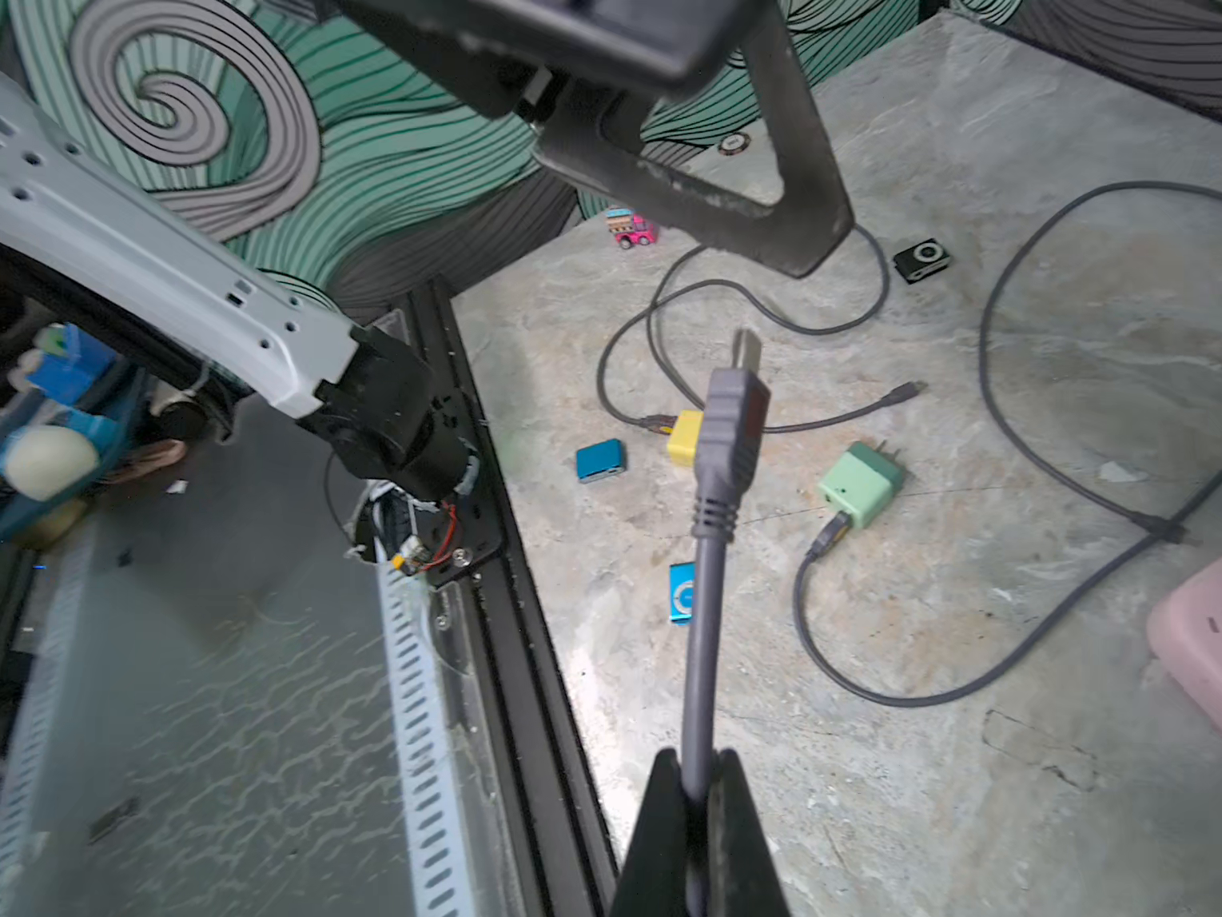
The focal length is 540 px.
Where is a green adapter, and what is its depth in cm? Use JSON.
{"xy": [861, 484], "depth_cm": 37.4}
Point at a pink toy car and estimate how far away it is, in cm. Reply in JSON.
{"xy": [626, 234], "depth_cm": 61.8}
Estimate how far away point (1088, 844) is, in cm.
27.7
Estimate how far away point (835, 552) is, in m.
0.38
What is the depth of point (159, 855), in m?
0.40
